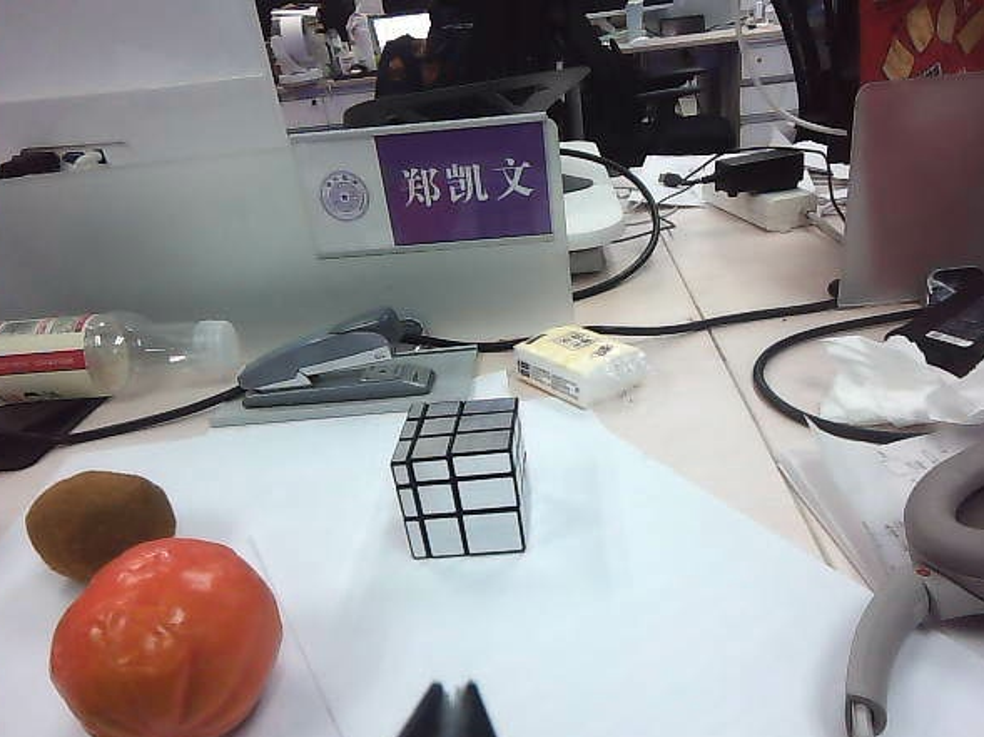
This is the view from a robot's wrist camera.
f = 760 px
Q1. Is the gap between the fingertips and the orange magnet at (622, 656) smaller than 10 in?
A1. I can't find the orange magnet in this picture.

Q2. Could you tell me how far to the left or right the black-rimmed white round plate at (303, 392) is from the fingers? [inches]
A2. I don't see a black-rimmed white round plate.

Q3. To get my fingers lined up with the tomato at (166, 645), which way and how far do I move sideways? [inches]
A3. Maybe 4.4 in left.

